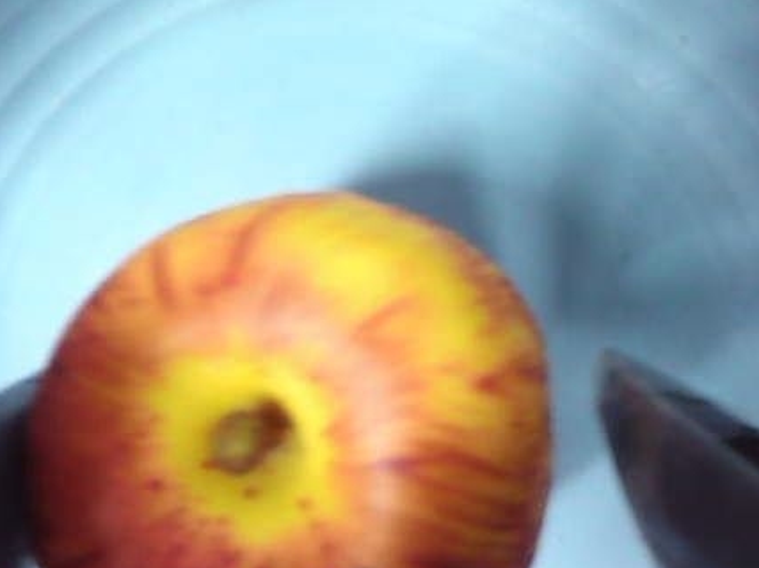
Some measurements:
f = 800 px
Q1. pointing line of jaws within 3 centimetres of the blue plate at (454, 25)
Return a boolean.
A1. False

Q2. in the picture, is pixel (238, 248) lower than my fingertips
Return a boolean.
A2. False.

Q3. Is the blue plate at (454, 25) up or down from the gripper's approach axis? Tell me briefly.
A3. It's up.

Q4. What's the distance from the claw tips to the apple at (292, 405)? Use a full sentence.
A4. Distance from the claw tips to the apple at (292, 405) is estimated at 47 millimetres.

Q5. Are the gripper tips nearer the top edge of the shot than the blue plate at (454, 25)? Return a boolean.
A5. False.

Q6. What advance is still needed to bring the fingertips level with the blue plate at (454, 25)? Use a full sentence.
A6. The gripper's remaining advance to be level with the blue plate at (454, 25) is 38 millimetres.

